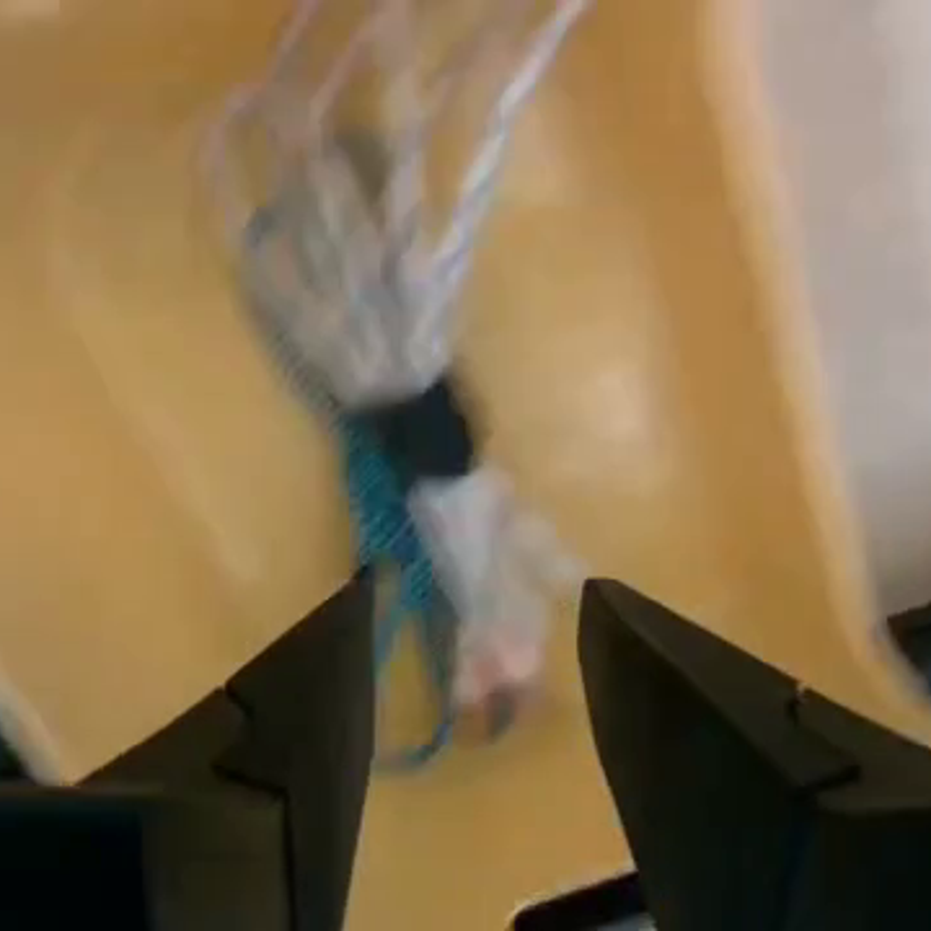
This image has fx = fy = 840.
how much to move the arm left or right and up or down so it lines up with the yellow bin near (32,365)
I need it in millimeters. left: 87 mm, up: 15 mm
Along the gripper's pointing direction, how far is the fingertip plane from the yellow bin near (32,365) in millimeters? 76 mm
